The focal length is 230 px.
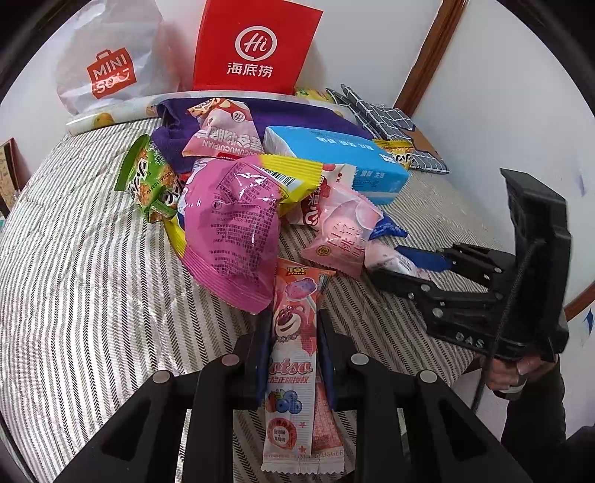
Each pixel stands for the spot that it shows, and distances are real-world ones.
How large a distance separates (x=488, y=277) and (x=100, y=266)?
1.037 feet

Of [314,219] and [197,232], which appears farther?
[314,219]

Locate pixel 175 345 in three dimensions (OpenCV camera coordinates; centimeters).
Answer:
(-6.9, 5.1, 11.5)

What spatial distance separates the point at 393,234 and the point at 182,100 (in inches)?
15.28

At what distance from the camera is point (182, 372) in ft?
0.349

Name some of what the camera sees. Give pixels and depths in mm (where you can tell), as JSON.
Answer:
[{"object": "long pink Lotso snack packet", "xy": [294, 342], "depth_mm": 94}, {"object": "white Miniso bag", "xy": [108, 67]}, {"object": "green packet", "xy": [145, 178], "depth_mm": 142}, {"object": "striped bedcover", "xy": [74, 279]}, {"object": "big magenta bag", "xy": [231, 230], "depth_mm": 112}]

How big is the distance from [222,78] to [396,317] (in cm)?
50.3

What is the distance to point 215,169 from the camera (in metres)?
0.113

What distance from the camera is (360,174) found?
20.6 centimetres

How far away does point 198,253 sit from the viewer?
11.8 cm

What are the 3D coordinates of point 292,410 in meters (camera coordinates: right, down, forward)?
(0.000, 0.057, 0.071)

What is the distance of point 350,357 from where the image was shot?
0.076m

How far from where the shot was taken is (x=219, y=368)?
0.229 feet

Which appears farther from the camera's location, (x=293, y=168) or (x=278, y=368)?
(x=293, y=168)

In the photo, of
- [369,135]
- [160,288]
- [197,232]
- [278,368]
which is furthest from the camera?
[369,135]

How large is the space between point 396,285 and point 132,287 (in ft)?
0.625

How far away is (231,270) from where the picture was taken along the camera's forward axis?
0.383 ft

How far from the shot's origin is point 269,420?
0.070 metres
